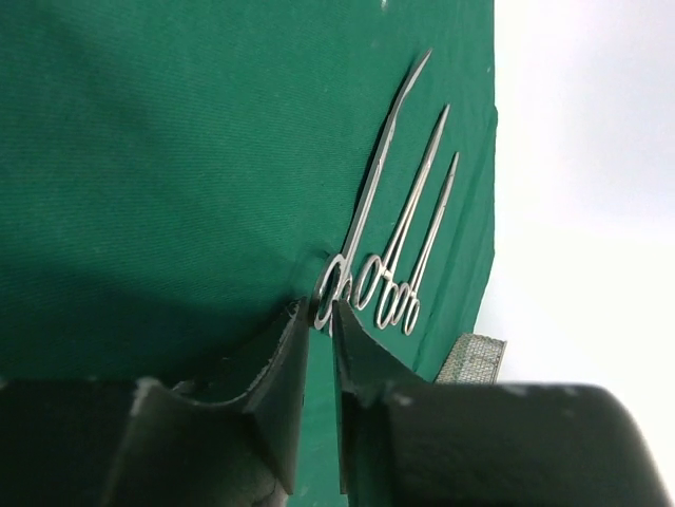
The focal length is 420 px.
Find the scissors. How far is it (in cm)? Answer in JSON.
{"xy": [333, 284], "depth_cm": 16.5}
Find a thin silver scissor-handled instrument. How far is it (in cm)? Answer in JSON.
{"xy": [406, 303], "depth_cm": 27.7}
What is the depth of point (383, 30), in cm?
15.3
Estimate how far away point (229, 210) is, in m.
0.103
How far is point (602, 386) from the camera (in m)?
0.811
